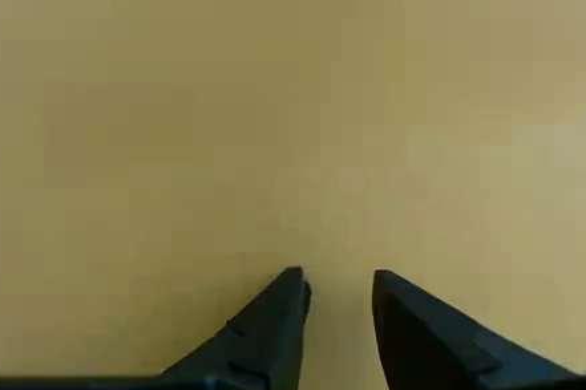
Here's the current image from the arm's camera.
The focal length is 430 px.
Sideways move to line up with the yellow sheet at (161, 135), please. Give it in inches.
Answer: The left-right offset of the yellow sheet at (161, 135) with respect to the end effector is 1.8 in to the left.
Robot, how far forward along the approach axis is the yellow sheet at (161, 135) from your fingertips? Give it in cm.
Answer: Along the gripper's pointing direction, the yellow sheet at (161, 135) lies ahead of the fingertips by 1.0 cm.
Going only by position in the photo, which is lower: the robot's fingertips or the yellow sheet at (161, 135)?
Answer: In the photo, the robot's fingertips appear lower than the yellow sheet at (161, 135).
